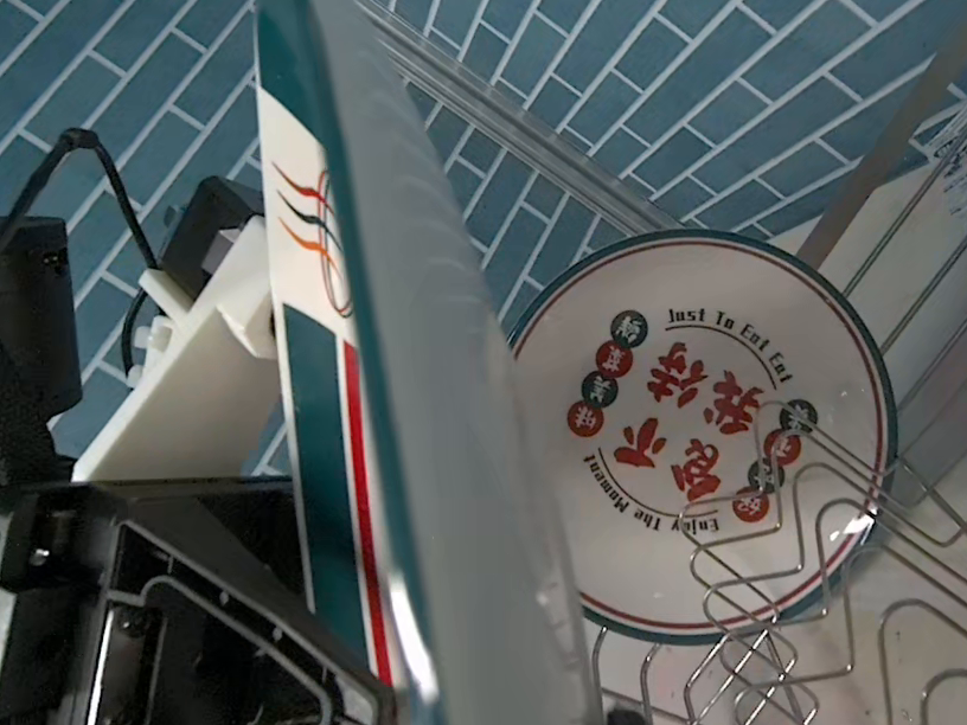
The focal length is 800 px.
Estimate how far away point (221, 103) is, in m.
0.77
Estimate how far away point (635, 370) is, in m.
0.40
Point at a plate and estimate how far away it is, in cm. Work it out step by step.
Location: (704, 386)
Edges: (649, 235), (776, 617)
Size in pixels = √((776 - 649)² + (617 - 235)²) = 403 px
Physical size ≈ 18.5 cm
Depth = focal length × physical size / size in pixels = 800 × 18.5 / 403 = 36.7 cm
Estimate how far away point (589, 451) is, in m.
0.41
